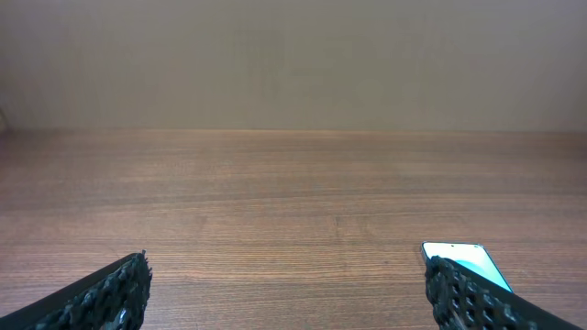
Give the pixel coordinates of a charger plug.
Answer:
I don't see a charger plug.
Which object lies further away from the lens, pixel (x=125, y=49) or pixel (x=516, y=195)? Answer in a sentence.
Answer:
Depth comparison of pixel (x=125, y=49) and pixel (x=516, y=195): the farther is pixel (x=125, y=49).
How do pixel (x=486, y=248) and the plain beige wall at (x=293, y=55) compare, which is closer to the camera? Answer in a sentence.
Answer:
Out of pixel (x=486, y=248) and the plain beige wall at (x=293, y=55), closest to the camera is pixel (x=486, y=248).
